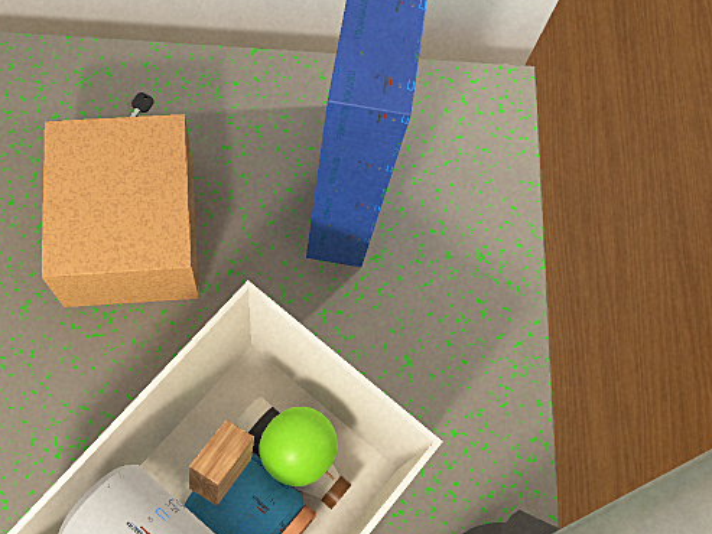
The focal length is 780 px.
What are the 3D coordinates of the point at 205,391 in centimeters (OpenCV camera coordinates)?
(-14.7, 12.2, 75.0)

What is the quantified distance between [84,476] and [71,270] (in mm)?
203

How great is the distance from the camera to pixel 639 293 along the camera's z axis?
159.0 cm

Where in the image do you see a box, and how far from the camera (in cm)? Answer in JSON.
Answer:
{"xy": [119, 211], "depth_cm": 72.9}

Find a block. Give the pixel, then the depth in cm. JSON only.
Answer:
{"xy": [221, 462], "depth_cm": 61.5}

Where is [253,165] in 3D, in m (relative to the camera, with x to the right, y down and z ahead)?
(-0.114, -0.112, 0.862)

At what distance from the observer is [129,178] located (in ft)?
2.437

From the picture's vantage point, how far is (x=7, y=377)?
0.745m

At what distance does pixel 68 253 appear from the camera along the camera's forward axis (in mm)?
708

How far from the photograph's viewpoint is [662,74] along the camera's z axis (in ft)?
5.877

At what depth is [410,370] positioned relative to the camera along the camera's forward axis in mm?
795

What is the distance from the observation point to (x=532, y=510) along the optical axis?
0.757m

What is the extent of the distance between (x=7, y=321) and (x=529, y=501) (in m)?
0.549

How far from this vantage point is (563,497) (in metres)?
1.423

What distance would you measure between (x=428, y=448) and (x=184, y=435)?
0.861 ft
